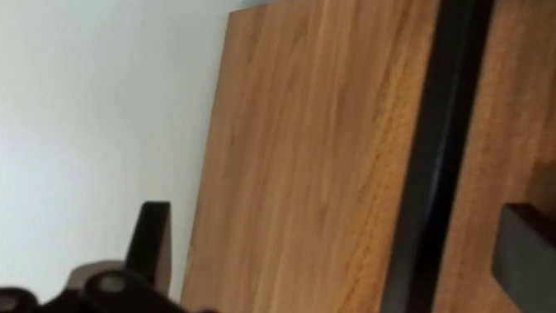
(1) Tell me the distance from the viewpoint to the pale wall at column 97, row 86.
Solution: around 79.8 cm
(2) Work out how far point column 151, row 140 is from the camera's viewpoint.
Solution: around 83.2 cm
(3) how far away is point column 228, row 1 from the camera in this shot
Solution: around 85.0 cm
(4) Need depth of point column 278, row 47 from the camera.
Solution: around 68.1 cm
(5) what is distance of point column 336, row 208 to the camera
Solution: around 53.0 cm
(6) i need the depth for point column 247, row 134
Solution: around 72.9 cm
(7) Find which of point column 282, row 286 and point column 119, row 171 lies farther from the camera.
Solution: point column 119, row 171
